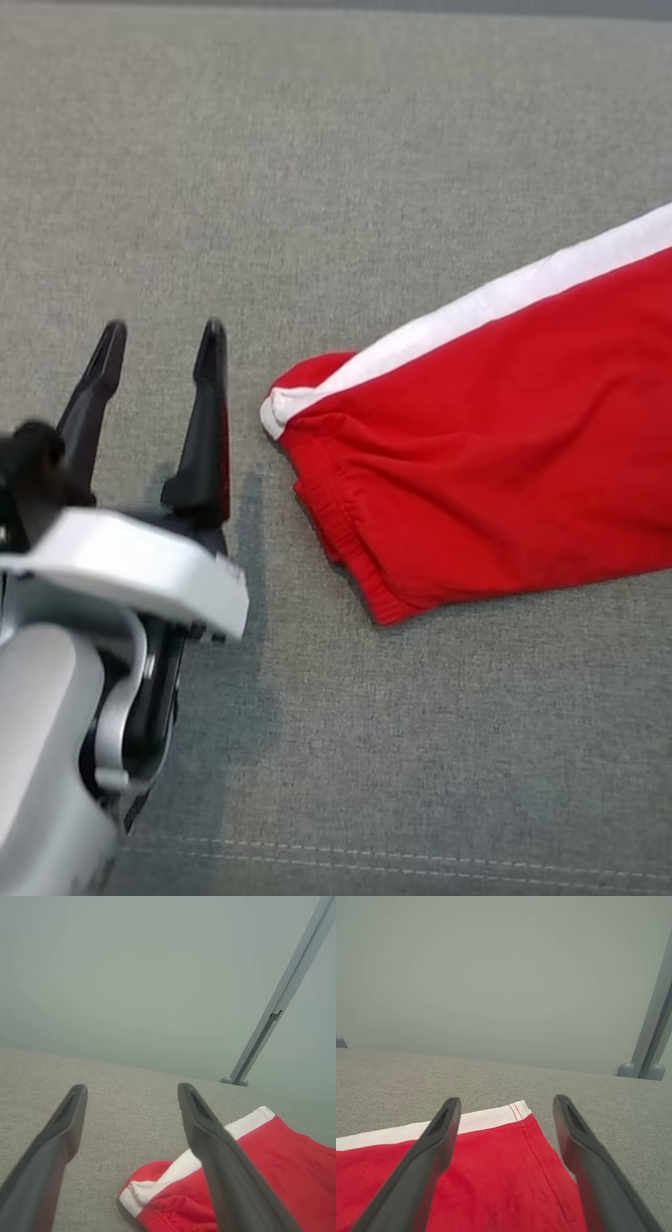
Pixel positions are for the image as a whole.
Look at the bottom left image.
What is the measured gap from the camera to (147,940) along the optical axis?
0.581 meters

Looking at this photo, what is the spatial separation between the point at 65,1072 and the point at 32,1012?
37.1cm

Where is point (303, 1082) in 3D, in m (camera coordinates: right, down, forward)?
(0.516, 0.072, 0.943)

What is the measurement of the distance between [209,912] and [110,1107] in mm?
546

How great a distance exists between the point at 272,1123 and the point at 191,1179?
22.2 cm

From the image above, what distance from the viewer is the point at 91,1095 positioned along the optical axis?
11.94 inches

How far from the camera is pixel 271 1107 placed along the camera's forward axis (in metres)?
0.451

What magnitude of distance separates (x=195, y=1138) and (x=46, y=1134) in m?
0.050

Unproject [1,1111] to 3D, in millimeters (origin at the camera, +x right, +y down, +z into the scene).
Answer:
(-183, 52, 228)

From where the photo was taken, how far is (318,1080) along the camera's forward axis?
95.6 cm

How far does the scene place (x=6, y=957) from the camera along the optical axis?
518 mm

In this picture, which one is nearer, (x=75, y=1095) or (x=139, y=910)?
(x=75, y=1095)

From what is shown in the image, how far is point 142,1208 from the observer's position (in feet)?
0.563

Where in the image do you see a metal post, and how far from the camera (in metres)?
(281, 1003), 0.759 metres

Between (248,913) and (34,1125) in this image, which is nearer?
(34,1125)

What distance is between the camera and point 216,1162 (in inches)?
2.66

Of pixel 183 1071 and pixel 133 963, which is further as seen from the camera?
pixel 183 1071

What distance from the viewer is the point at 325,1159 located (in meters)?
0.321
